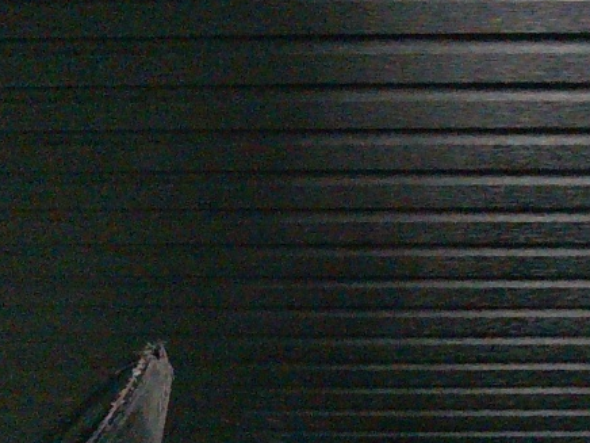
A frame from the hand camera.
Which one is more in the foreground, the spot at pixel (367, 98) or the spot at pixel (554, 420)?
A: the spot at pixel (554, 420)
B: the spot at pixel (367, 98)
B
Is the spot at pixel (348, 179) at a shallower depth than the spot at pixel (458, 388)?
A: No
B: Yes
B
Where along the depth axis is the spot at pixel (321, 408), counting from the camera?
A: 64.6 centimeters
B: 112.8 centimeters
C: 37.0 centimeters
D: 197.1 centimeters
C
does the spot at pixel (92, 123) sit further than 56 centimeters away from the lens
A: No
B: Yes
A
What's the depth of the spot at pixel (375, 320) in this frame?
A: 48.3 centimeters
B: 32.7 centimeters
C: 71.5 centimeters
B
